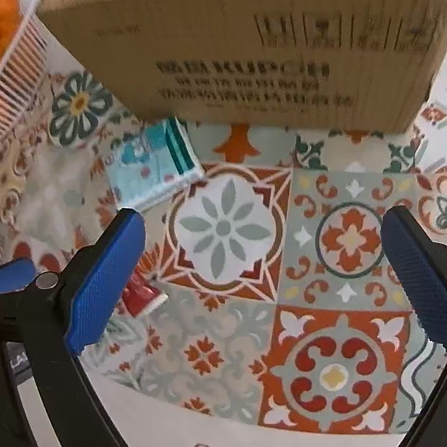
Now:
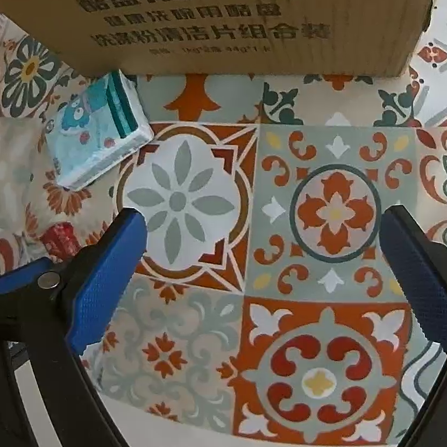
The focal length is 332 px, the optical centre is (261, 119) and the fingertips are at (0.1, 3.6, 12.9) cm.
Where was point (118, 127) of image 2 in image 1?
[177, 165]
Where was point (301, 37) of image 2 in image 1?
[331, 105]
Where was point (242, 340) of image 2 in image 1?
[272, 341]
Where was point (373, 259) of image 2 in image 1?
[380, 275]
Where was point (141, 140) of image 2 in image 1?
[194, 177]
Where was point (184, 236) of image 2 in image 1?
[228, 256]
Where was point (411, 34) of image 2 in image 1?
[415, 103]
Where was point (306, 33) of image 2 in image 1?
[336, 102]
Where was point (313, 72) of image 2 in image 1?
[337, 128]
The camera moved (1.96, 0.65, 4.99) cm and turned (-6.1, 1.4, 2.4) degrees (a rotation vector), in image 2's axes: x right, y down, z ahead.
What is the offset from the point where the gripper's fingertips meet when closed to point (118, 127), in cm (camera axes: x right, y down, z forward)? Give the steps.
In image 1: (177, 165)
Lens distortion: too large to triangulate
Depth by eye ≈ 18.5 cm
Right of the camera ≈ -8.5 cm
Down from the camera ≈ 0.4 cm
From the fingertips = (right, down, depth) - fingertips = (-8.5, 0.4, 18.5) - (0.1, 3.6, 12.9) = (-8.6, -3.2, 5.6) cm
If I closed now, would that point be between the fingertips? no
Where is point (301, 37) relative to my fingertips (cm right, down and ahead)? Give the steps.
In image 1: (331, 105)
Lens distortion: small
With the camera's turn undone = (331, 105) rotated by (6.1, -1.4, -2.4) degrees = (322, 67)
Disparity in y = 67 - 37 = 30 px
Pixels from centre = 67 - 119 = -52 px
Depth = (focal length * move down - pixels from centre * move ahead) / disparity = (332 * 0.65 - (-52) * 4.99) / 30 = (215.8 - (-259.48)) / 30 = 475.28 / 30 = 15.8 cm
Right of the camera = (x - centre x) * depth / focal length = (301 - 261) * 15.8 / 332 = 1.9 cm
Down from the camera = (y - centre y) * depth / focal length = (37 - 119) * 15.8 / 332 = -3.9 cm
From the fingertips = (right, down, depth) - fingertips = (1.9, -3.9, 15.8) - (0.1, 3.6, 12.9) = (1.8, -7.5, 2.9) cm
If I closed now, would that point be between the fingertips? no
